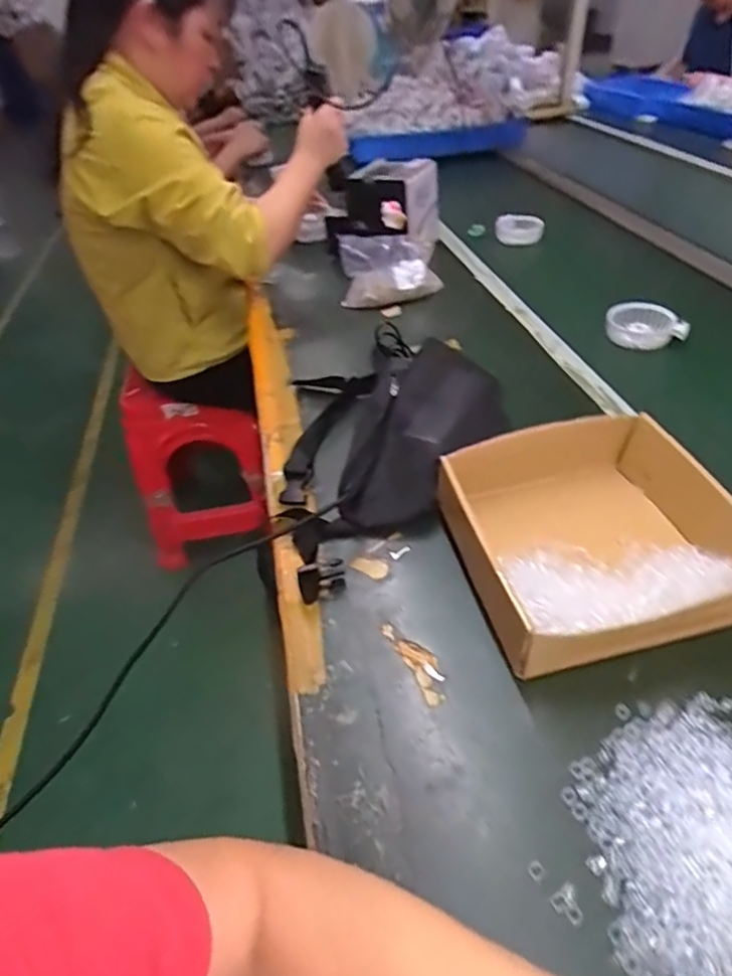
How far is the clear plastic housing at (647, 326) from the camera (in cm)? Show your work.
Opposite edges: (604, 321), (690, 330)
Real size ≈ 12.5 cm
Apparent size = √((690 - 604)² + (330 - 321)²) = 86 px
Focal length ≈ 570 px
Distance from the camera = focal length · real size / apparent size = 570 · 12.5 / 86 = 82.8 cm
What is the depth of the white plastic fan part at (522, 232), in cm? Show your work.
Opposite edges: (494, 229), (544, 231)
Real size ≈ 10.4 cm
Apparent size = √((544 - 494)² + (231 - 229)²) = 50 px
Distance from the camera = focal length · real size / apparent size = 570 · 10.4 / 50 = 118.6 cm
